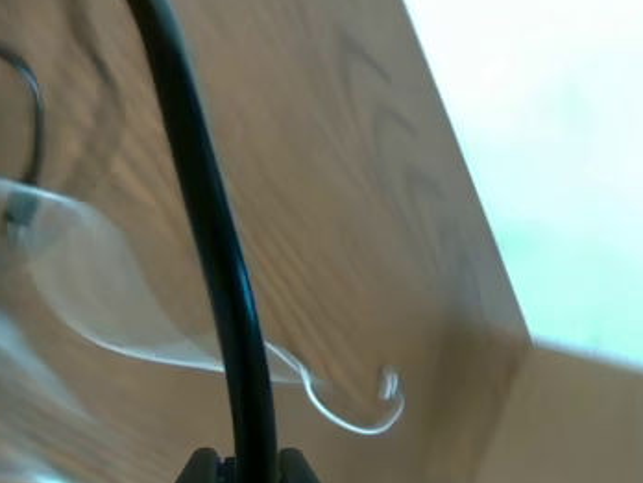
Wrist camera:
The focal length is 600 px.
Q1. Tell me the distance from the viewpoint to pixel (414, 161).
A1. 71.5 cm.

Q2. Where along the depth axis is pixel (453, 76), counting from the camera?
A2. 69.5 cm.

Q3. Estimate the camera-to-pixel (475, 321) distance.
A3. 98.3 cm.

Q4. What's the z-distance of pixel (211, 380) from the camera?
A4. 50.2 cm.

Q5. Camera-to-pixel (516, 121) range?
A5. 71.5 cm.

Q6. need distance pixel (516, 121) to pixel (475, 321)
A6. 37.5 cm.

